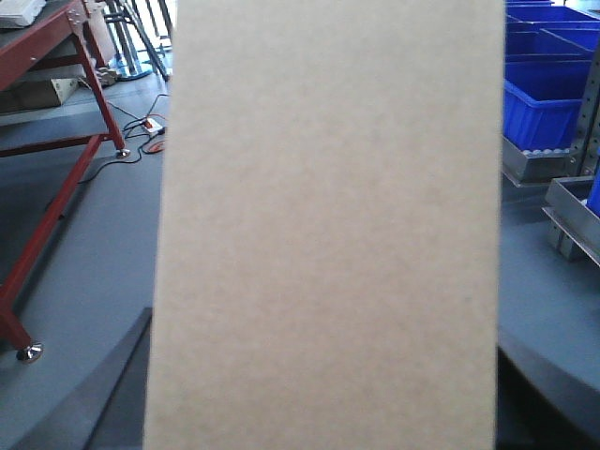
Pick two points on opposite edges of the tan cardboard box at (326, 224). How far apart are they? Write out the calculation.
Real span: about 5.2 cm
Edge pixels: (160, 221), (499, 229)
Span in the image = sqrt((499 - 160)^2 + (229 - 221)^2) = 339 px
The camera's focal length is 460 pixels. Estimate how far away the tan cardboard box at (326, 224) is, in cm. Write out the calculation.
Distance = focal length * real span / span in the image = 460 * 5.2 / 339 = 7.1 cm
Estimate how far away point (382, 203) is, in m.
0.071
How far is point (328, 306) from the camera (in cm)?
7.0
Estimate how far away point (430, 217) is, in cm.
7.0
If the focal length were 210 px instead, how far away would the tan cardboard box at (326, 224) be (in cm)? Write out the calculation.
Distance = focal length * real span / span in the image = 210 * 5.2 / 339 = 3.2 cm
